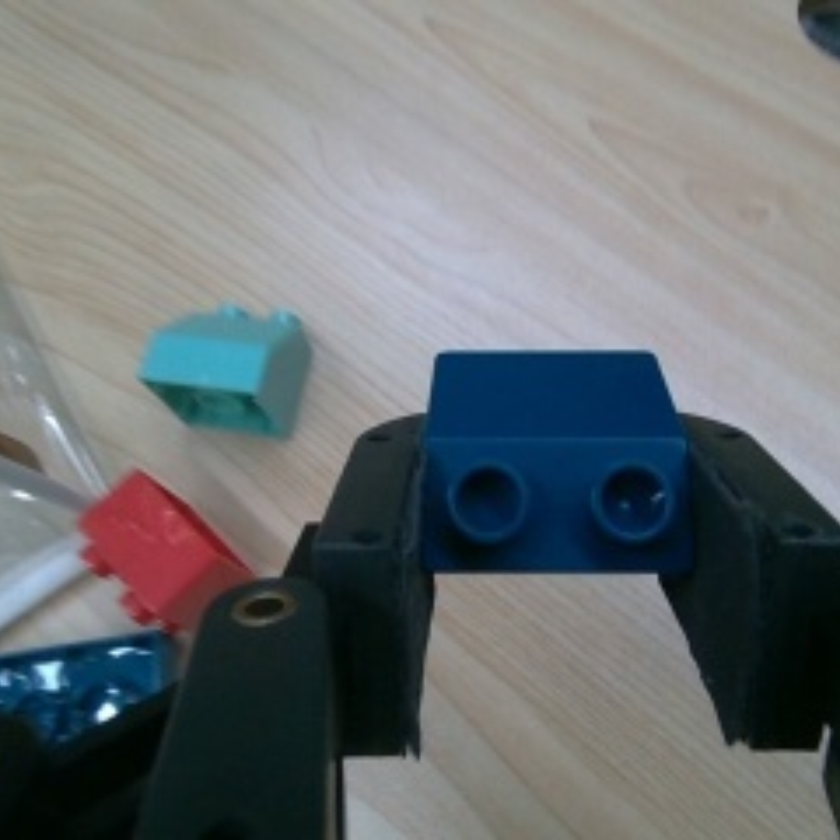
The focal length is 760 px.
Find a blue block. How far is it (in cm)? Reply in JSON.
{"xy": [551, 439], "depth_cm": 9.0}
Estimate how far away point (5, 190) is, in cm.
25.2
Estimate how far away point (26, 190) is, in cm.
25.2
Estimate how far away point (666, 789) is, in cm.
17.8
